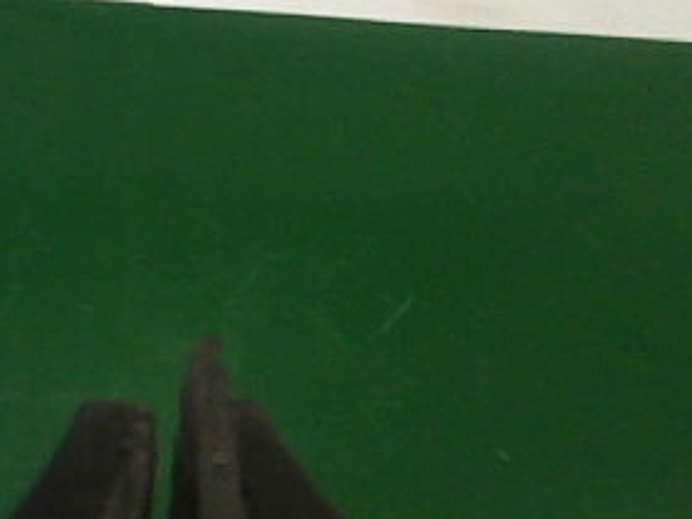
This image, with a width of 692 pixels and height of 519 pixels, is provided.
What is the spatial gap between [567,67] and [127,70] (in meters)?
0.120

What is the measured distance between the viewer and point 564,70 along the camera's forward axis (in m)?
0.340

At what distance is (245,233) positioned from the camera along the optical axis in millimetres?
299

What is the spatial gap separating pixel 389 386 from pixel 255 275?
0.041 metres

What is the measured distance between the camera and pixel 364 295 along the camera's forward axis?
0.299 metres

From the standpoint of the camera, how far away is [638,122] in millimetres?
338

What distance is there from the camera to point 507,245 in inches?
12.36

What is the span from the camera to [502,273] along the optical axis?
31.0 centimetres

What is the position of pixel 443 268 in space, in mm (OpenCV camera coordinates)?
(24, 2, 307)

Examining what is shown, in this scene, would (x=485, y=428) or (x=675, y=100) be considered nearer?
(x=485, y=428)

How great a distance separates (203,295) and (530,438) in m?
0.082

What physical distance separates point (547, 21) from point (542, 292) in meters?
0.152

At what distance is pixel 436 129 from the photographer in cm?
32.4

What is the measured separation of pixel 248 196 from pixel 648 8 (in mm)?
201

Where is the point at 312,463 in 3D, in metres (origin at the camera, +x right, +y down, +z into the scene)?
(-0.008, 0.046, 0.278)

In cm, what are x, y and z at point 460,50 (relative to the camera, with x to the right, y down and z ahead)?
(3.1, -5.7, 33.7)

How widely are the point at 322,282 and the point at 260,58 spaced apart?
0.067 metres

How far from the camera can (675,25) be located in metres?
0.440

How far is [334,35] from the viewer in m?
0.330
